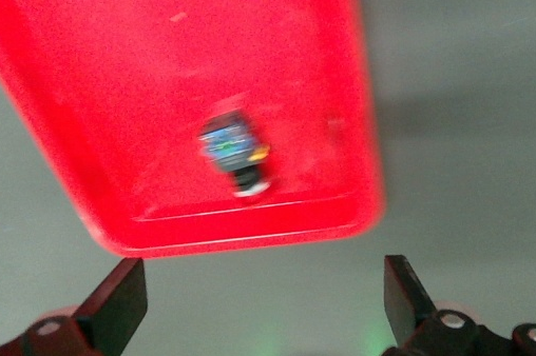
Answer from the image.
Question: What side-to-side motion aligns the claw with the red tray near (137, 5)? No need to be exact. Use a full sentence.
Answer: The horizontal offset in the image from the tool tip to the red tray near (137, 5) is 10 cm left.

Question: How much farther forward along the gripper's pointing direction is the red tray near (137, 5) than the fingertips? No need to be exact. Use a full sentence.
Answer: To be level with the red tray near (137, 5), the gripper must still advance 15 cm.

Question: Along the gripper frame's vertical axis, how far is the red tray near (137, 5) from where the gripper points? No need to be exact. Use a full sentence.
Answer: The up/down move of the end effector in its own frame that lines it up with the red tray near (137, 5) is 14 cm up.

